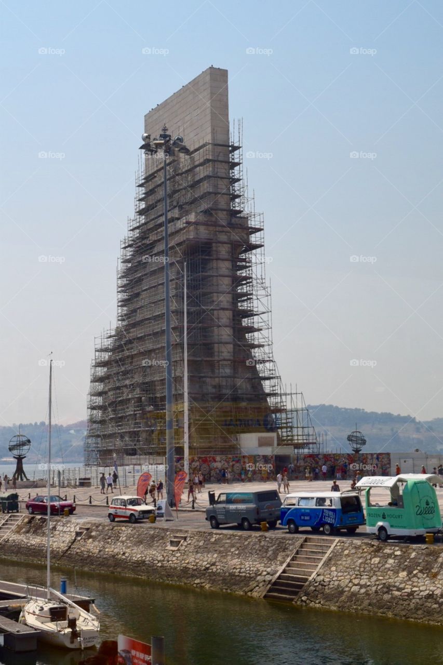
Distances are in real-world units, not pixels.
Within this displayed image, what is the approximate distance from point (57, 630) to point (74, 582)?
12.5 meters

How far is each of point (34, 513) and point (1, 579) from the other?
13.2 metres

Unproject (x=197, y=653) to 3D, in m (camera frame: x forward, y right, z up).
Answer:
(23.20, -0.73, -9.62)

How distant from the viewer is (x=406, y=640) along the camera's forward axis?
23.1m

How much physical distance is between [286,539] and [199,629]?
7190 mm

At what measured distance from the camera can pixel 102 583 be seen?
116 feet

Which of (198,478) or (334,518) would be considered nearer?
(334,518)

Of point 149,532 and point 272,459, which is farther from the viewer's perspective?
point 272,459

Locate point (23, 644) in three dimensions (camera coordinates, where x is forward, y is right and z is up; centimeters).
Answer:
(2377, -607, -959)

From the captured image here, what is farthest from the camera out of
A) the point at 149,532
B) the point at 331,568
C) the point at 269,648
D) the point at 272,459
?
the point at 272,459

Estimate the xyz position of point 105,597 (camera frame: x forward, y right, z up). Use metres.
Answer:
(31.97, -4.78, -10.94)

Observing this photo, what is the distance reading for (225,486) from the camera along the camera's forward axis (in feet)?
208

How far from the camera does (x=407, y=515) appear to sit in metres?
28.5

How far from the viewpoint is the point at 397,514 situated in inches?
1136

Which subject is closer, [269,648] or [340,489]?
[269,648]

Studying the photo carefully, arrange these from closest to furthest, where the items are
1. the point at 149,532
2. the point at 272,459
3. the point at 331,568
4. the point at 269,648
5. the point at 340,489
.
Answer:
the point at 269,648 → the point at 331,568 → the point at 149,532 → the point at 340,489 → the point at 272,459

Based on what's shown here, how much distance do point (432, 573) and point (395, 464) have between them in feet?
143

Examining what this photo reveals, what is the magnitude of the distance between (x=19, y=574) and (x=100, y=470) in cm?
4064

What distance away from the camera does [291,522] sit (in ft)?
108

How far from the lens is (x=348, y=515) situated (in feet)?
105

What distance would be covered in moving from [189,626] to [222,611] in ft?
6.83

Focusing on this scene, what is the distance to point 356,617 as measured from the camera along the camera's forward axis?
25828 millimetres

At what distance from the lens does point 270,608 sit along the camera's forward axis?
2800 centimetres
